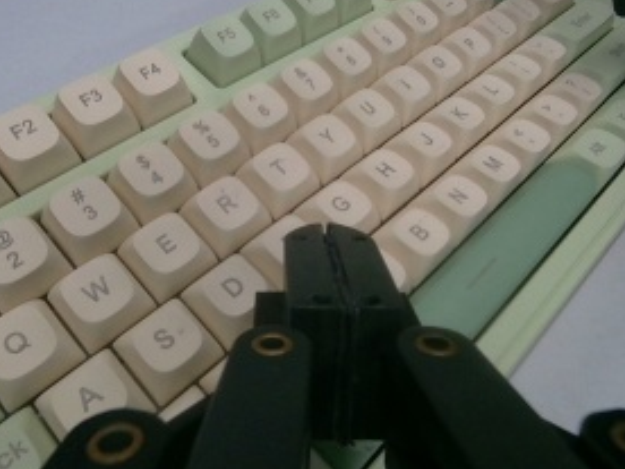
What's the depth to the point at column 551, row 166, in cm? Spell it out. sixteen centimetres
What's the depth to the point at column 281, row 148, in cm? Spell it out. fourteen centimetres
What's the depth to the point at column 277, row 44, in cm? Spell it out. sixteen centimetres
